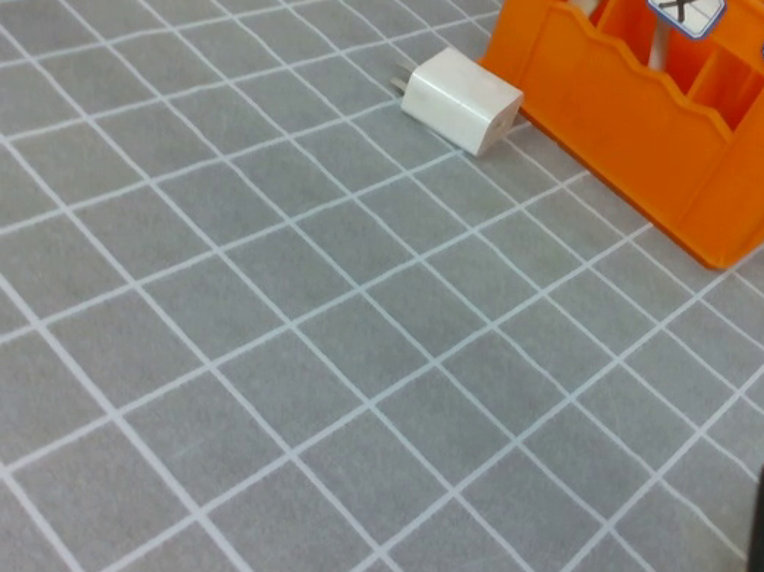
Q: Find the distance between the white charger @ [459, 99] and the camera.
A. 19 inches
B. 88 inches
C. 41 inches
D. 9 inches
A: A.
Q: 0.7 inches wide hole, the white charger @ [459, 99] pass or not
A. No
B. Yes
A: A.
